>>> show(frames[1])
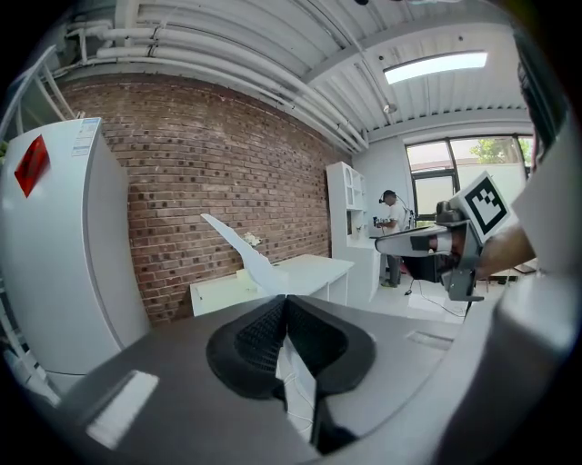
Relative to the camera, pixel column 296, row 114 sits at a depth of 1478 mm.
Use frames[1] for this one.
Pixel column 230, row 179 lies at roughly 1025 mm from the camera.
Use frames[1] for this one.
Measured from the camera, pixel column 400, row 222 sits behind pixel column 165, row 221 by 902 mm.
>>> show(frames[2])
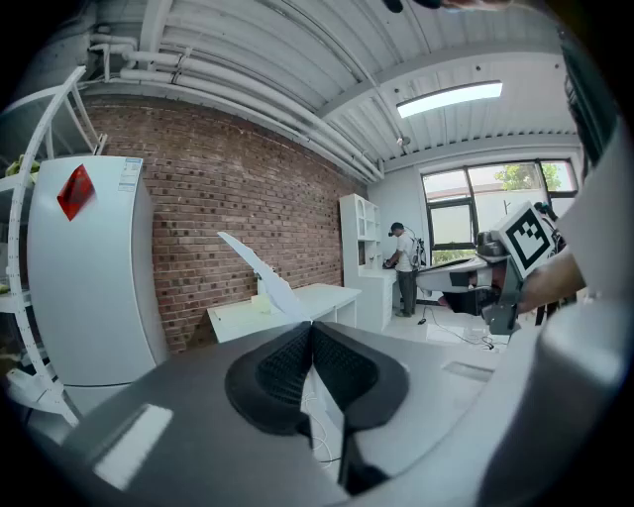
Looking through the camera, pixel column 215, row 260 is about 1020 mm away.
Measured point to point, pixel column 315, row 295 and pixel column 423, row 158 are 3135 mm apart.
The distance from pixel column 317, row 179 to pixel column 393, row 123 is 1464 mm.
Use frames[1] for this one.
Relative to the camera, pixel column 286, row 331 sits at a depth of 101 mm.
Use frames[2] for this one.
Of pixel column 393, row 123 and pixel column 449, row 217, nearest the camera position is pixel column 393, row 123.
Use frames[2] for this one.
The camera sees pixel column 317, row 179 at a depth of 1909 mm.
